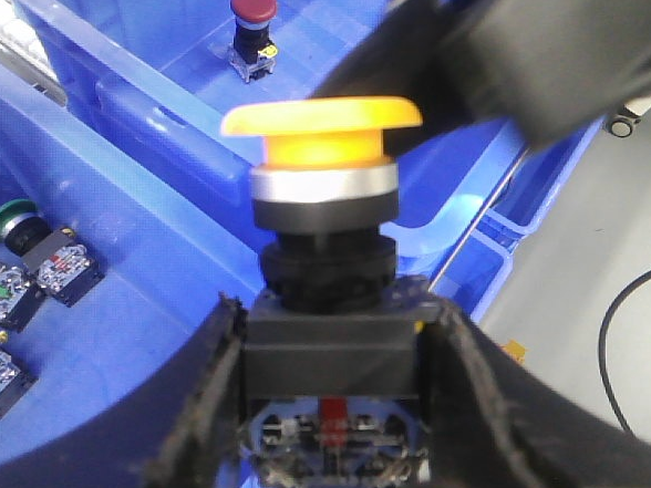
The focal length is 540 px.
The difference in camera distance, the spot at pixel (81, 168) minus the spot at pixel (198, 357), is 7.5 in.
The image puts the spot at pixel (650, 8) at a depth of 5.5 in.
In camera coordinates, the spot at pixel (198, 480) has a depth of 2.9 in.
Measured point to point, the spot at pixel (236, 353) and the spot at pixel (198, 357) are 0.3 in apart.
The spot at pixel (638, 351) sits 49.9 in from the camera.
